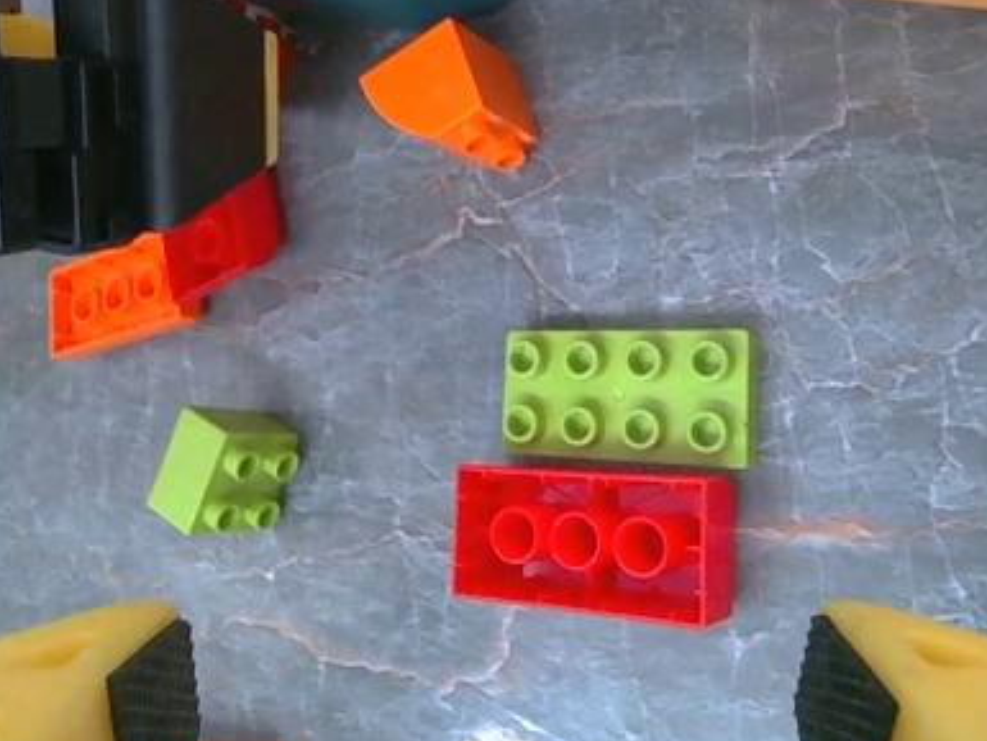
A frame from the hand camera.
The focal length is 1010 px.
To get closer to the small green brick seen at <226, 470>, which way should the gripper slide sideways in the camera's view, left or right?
left
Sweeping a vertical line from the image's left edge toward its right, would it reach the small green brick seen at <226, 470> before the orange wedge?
yes
